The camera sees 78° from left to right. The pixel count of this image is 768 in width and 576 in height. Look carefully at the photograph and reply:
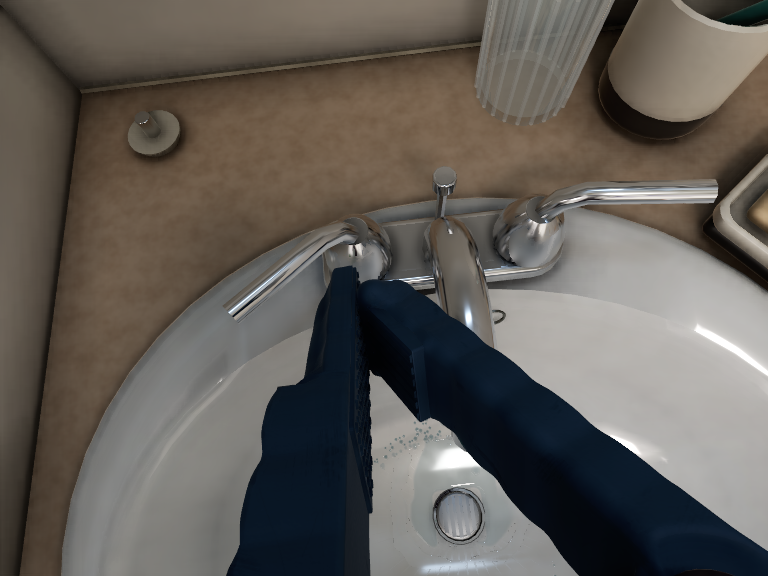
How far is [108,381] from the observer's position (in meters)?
0.326

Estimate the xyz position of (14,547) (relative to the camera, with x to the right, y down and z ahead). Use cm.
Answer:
(-22.8, 16.0, 29.2)

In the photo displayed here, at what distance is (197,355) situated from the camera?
0.315 metres

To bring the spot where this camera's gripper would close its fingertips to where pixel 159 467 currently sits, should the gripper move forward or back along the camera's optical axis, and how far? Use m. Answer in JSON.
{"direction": "forward", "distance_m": 0.099}

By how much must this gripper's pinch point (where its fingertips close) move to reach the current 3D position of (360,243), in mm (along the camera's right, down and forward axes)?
(-5, -31, 70)

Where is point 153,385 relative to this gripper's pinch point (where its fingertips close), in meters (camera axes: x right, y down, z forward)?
(-0.142, 0.058, 0.105)

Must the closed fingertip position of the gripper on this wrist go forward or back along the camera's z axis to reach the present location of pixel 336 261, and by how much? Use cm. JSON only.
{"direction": "forward", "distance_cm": 8.2}

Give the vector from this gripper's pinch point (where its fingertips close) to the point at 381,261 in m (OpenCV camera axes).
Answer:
(0.007, -0.022, 0.087)

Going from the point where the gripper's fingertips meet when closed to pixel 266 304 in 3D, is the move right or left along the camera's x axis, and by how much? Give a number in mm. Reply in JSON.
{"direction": "left", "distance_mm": 72}

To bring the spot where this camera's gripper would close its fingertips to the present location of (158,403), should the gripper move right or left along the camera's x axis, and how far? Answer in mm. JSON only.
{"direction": "left", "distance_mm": 137}

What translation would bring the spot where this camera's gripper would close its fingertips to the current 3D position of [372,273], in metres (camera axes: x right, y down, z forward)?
(0.002, -0.014, 0.088)

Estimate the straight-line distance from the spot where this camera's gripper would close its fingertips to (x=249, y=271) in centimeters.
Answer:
15.3

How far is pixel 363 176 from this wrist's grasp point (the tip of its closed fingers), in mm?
187

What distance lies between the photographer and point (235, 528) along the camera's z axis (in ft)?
1.188

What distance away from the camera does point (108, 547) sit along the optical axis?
282mm

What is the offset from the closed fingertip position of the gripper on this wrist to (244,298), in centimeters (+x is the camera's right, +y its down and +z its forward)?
(-6.1, 0.0, 3.2)

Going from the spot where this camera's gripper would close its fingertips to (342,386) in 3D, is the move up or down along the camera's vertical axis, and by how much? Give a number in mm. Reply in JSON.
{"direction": "down", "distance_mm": 21}

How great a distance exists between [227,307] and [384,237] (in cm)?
10.4
